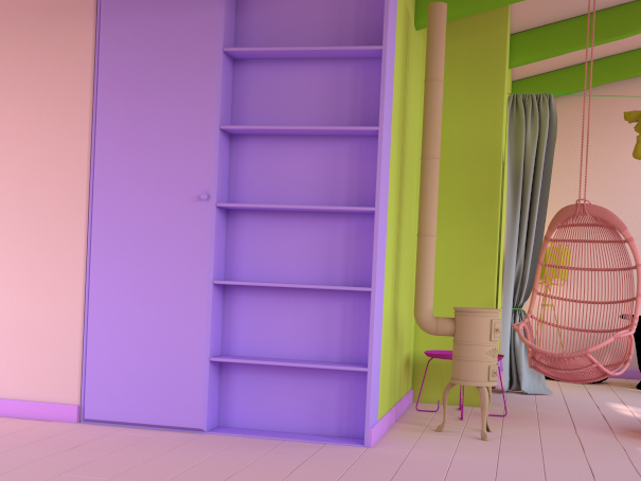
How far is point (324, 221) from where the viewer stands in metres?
5.80

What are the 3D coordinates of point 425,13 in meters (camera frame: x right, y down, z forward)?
(0.74, -1.60, 6.73)

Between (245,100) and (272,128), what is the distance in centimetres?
40

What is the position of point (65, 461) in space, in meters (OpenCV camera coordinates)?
(-1.29, 1.12, 4.67)

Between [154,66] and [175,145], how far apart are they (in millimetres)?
511

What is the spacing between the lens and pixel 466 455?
5.39m

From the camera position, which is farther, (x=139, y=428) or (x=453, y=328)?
(x=453, y=328)

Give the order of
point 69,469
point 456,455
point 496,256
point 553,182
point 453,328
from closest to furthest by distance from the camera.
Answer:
point 69,469
point 456,455
point 453,328
point 496,256
point 553,182

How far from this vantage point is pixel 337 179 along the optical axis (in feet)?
19.0

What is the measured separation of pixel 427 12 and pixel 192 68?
190cm

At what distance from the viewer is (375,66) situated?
19.0 ft

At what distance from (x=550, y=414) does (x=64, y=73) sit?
14.2 feet

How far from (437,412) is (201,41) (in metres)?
3.24

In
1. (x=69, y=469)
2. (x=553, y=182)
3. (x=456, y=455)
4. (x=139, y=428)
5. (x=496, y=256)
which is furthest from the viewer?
(x=553, y=182)

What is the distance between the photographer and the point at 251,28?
5.96 m

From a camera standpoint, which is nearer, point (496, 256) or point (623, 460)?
point (623, 460)

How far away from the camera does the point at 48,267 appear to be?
5923 mm

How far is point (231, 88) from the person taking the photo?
594 centimetres

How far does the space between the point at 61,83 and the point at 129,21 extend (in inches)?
23.1

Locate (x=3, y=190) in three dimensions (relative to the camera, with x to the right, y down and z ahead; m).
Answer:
(-2.03, -0.32, 6.01)

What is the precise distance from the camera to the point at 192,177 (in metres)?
5.72

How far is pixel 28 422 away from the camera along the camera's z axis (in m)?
5.77
